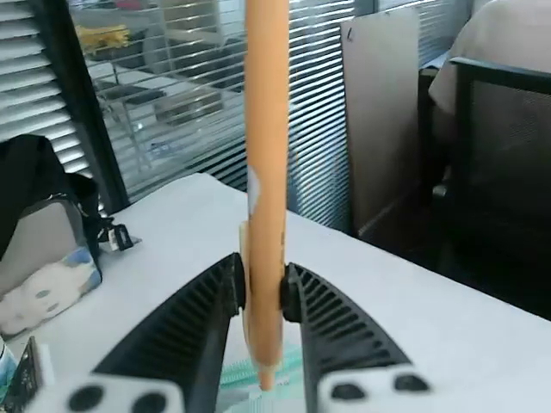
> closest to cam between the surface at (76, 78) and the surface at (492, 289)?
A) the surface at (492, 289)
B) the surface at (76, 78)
B
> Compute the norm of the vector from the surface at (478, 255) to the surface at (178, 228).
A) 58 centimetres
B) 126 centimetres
A
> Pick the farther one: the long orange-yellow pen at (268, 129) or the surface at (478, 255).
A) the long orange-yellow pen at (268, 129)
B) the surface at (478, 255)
B
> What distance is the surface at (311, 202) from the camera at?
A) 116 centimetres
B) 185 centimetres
A
